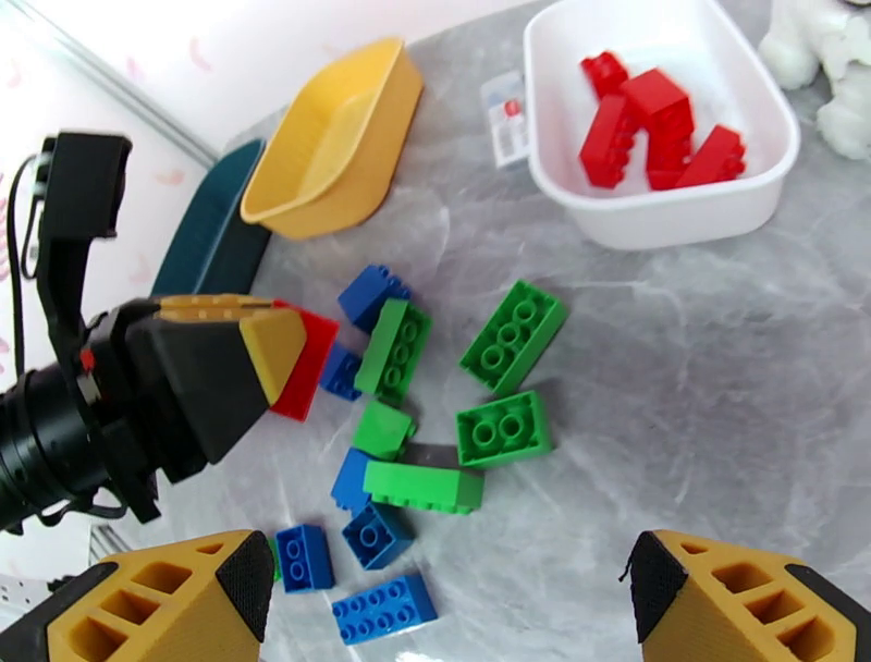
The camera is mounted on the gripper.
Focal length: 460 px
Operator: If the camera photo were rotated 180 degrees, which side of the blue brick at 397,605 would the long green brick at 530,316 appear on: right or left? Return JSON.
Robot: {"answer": "left"}
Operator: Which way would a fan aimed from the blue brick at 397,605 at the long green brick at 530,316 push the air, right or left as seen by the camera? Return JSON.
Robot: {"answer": "right"}
